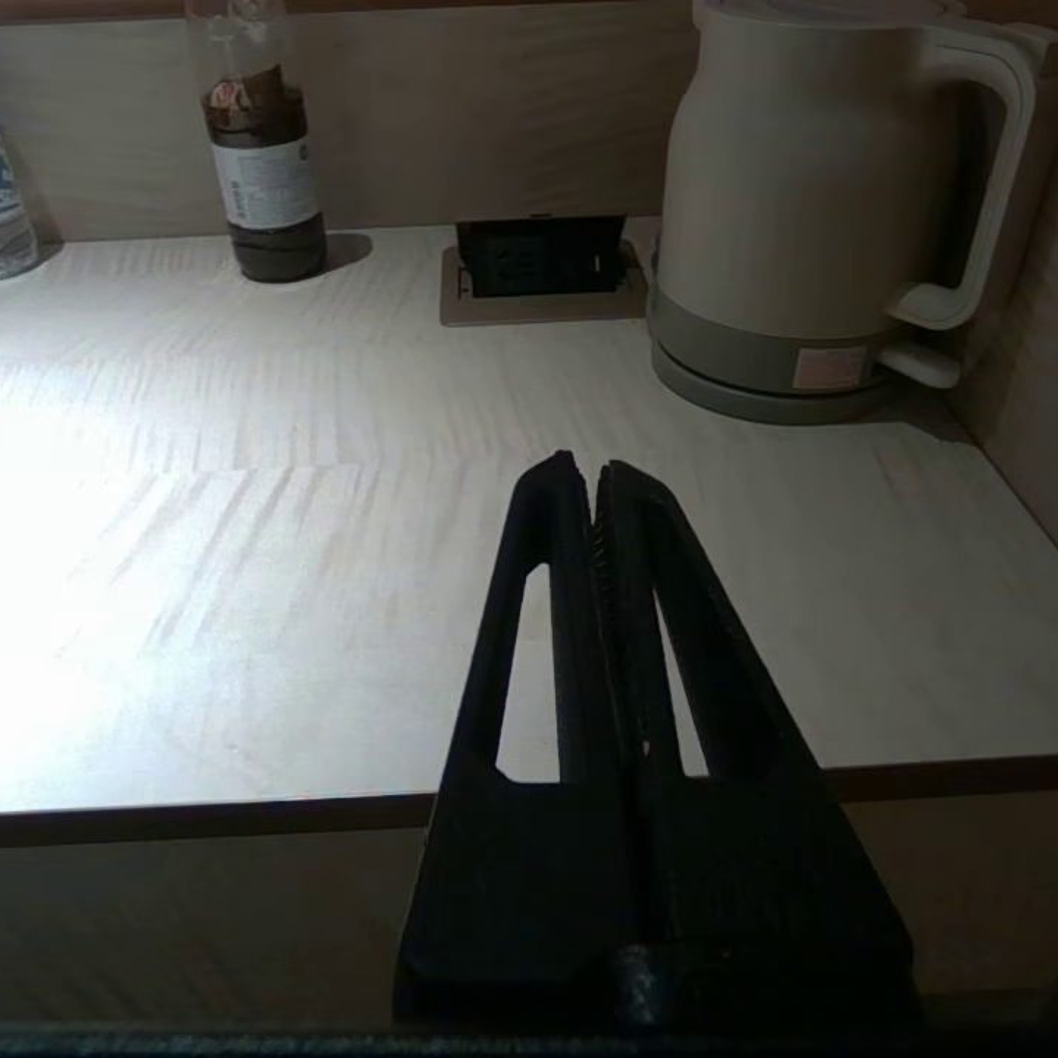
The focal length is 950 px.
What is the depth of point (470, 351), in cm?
57.0
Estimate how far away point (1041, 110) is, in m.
0.37
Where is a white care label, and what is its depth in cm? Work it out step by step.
Location: (268, 185)
Endpoints: (221, 190), (313, 176)
Size in pixels = √((313 - 221)² + (190 - 176)²) = 93 px
Real size ≈ 6.0 cm
Depth = focal length · real size / size in pixels = 950 · 6.0 / 93 = 61.3 cm
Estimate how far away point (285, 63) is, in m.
0.59
